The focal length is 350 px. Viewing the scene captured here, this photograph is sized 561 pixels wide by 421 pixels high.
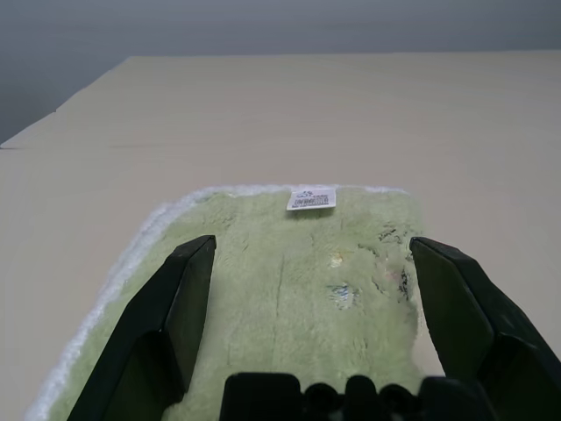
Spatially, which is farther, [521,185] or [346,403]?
[521,185]

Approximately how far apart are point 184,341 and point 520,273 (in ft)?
0.76

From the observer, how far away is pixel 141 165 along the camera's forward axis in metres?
0.37

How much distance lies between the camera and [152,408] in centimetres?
7.7

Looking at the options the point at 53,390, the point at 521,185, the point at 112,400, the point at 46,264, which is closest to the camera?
the point at 112,400

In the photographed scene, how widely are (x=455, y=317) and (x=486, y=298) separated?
0.01 m

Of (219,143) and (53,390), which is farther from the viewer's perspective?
(219,143)

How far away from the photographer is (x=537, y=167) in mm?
362

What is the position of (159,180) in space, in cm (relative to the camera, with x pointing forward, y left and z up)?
(34.3, 12.2, 3.5)

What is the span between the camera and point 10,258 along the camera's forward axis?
0.25 meters

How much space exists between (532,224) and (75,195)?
0.40m

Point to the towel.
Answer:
[299,289]

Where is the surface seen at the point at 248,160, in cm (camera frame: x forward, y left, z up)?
(37.9, 3.7, 6.0)

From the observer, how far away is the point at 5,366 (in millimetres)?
176

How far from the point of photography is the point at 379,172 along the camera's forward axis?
1.160ft

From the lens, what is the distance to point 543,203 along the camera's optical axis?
0.992 feet

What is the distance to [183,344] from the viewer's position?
0.09 m

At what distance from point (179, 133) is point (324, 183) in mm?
222
